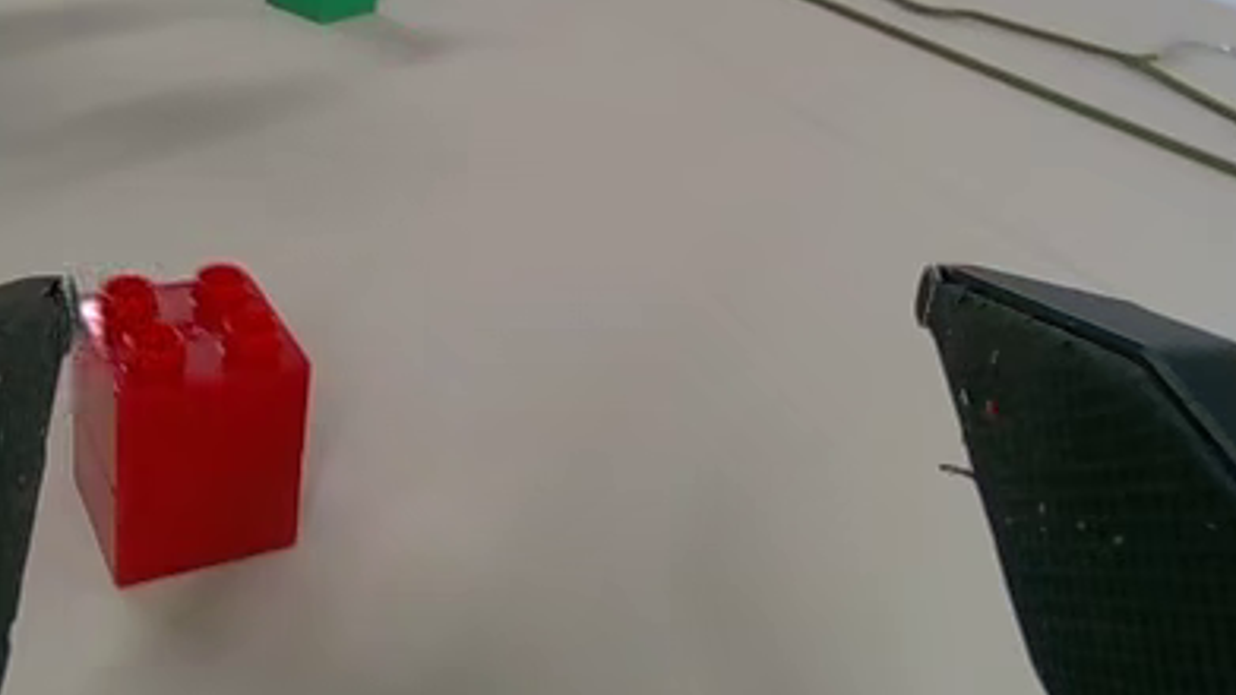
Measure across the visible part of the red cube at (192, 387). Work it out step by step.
True size ≈ 4.8 cm
Edge pixels: (192, 276), (192, 570)
Apparent size = 570 - 276 = 294 px
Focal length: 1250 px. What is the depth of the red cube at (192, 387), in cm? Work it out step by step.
Depth = focal length × true size / apparent size = 1250 × 4.8 / 294 = 20.4 cm
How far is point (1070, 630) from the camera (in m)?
0.08
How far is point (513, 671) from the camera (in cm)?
19.2
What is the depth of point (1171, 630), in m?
0.07
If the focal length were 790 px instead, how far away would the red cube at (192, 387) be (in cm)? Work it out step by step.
Depth = focal length × true size / apparent size = 790 × 4.8 / 294 = 12.9 cm
